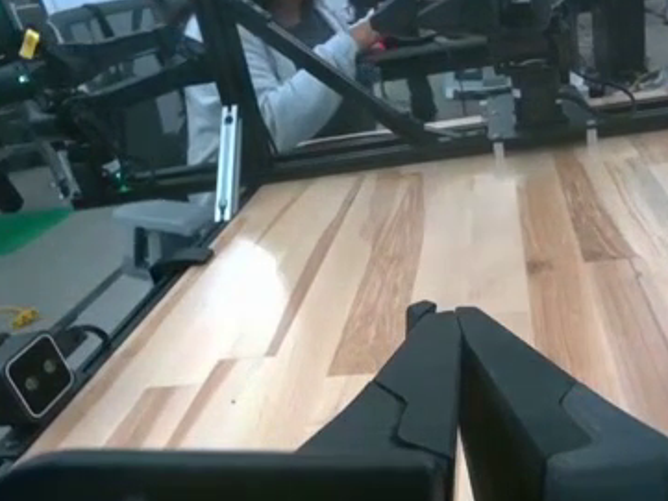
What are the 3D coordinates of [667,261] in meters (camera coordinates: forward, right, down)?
(0.402, 0.235, 0.008)

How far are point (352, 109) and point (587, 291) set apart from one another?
19.18 inches

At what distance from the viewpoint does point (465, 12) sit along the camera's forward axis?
0.491 metres

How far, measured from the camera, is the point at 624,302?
1.227 feet

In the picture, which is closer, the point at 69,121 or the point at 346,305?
the point at 346,305

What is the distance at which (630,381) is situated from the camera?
31.3cm

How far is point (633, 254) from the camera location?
1.383 ft

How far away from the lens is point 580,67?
0.647 meters

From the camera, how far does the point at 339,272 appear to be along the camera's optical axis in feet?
1.655

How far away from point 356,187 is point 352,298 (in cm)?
24.6

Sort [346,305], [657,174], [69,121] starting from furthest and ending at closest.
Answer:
[69,121] → [657,174] → [346,305]

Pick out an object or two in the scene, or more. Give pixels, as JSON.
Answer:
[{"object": "person", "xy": [274, 0]}]

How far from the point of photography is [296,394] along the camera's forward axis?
1.233 feet

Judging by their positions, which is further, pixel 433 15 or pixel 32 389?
pixel 433 15

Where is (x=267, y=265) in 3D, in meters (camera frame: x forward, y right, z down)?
(0.552, -0.058, 0.013)

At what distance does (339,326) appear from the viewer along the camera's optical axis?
1.418 feet

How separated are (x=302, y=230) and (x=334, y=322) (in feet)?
0.604

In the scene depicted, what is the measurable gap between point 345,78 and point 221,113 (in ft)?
0.577
